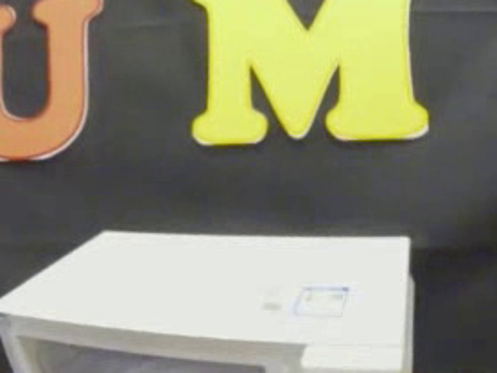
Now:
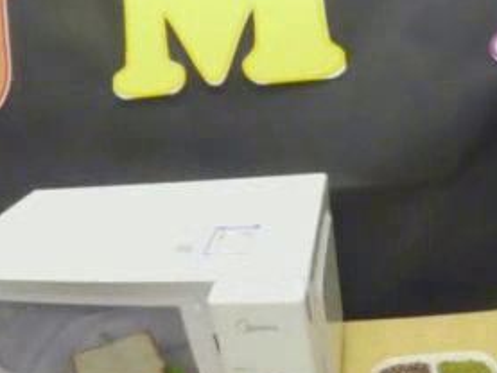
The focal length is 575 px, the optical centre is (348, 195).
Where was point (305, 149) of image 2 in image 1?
[384, 208]
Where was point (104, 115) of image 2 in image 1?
[182, 159]
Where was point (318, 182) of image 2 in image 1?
[403, 245]
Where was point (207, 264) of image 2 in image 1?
[295, 324]
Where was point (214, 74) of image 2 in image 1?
[297, 126]
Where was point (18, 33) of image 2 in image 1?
[98, 67]
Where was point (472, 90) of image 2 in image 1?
out of view
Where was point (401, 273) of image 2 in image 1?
[472, 336]
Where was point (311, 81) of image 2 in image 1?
[393, 140]
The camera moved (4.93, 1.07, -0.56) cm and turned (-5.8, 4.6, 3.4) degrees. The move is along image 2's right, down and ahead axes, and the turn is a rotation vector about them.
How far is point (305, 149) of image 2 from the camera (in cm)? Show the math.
Same point in image 1: (384, 208)
Lens distortion: too large to triangulate
Estimated depth ≈ 86.5 cm
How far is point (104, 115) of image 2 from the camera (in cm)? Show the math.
Same point in image 1: (182, 159)
Lens distortion: too large to triangulate
Estimated depth ≈ 82.4 cm
